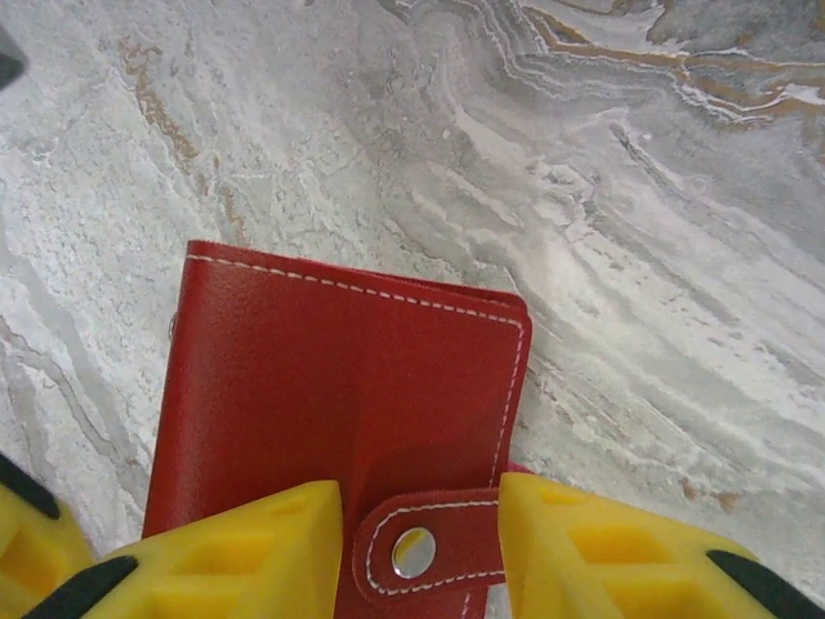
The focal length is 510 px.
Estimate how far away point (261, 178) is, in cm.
17.2
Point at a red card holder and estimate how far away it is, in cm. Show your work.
Location: (370, 381)
Endpoints: (162, 412), (505, 467)
Size in the image = √((505 - 162)² + (467 - 412)²) = 347 px
Physical size ≈ 7.0 cm
Distance from the camera = focal length × physical size / size in the image = 510 × 7.0 / 347 = 10.3 cm
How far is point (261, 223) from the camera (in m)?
0.171
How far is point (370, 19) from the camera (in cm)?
15.8
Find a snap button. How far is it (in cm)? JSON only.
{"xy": [414, 551], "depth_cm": 9.7}
